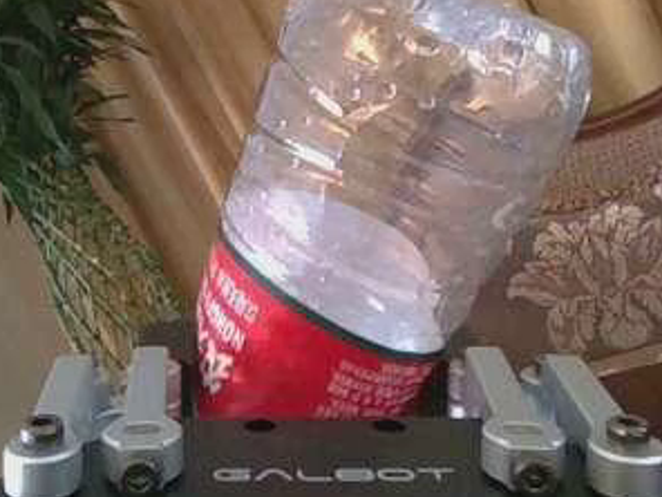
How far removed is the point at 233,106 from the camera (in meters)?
2.602

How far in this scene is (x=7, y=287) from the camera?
2.409 meters

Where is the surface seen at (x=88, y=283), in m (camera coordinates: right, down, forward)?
(-0.603, 0.083, 2.155)

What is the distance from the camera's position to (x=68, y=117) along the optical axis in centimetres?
204.9

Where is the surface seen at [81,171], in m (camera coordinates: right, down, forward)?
(-0.637, -0.198, 2.187)

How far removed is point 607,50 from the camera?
2.133 m

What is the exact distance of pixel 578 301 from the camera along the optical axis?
1505 mm

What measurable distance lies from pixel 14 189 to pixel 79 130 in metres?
0.214

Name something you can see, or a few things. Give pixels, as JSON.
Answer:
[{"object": "bottle", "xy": [405, 124]}]

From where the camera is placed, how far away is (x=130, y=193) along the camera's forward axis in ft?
9.375

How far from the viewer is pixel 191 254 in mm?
2869

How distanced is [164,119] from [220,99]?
211mm

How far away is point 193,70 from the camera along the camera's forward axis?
261.5 cm
